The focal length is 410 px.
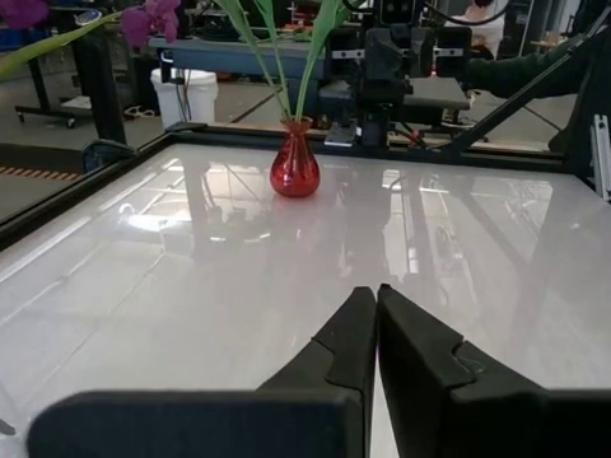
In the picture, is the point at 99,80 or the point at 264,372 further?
the point at 99,80

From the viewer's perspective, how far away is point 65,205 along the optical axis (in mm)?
520

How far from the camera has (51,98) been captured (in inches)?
154.14

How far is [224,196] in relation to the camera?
0.57 meters

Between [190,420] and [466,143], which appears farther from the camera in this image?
[466,143]

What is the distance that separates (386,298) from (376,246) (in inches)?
14.30

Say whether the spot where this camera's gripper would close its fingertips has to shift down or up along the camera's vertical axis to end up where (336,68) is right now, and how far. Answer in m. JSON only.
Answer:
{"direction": "up", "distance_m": 0.241}

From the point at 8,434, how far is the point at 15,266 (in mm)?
204

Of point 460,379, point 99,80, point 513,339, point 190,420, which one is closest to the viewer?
point 190,420

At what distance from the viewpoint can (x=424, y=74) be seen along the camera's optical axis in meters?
0.53

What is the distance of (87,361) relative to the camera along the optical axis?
12.04 inches

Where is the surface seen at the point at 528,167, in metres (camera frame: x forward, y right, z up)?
(0.688, 0.390, 0.108)

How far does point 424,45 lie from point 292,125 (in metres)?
0.19

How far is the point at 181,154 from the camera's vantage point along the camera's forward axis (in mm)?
708

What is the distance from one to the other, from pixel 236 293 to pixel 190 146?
0.45m

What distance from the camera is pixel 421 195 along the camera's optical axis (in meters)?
0.58

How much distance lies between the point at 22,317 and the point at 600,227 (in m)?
0.64

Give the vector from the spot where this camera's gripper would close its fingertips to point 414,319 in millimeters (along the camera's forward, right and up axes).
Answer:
(-26, 3, 2)

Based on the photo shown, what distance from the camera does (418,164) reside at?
0.70 m

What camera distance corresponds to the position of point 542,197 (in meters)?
0.58

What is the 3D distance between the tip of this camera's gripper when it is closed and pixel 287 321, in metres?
0.25

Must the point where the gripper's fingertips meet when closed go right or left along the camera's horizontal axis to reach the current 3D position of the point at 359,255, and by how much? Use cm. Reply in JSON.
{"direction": "right", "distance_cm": 3.9}

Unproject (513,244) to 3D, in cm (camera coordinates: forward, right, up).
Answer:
(46.1, 24.3, -1.9)

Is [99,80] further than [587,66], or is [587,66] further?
[99,80]

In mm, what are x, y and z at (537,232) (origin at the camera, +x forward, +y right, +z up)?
(490, 290, -4)

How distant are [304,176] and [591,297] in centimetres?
35.1

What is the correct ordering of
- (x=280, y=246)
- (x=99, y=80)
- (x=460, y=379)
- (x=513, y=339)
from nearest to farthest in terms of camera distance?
(x=460, y=379) → (x=513, y=339) → (x=280, y=246) → (x=99, y=80)
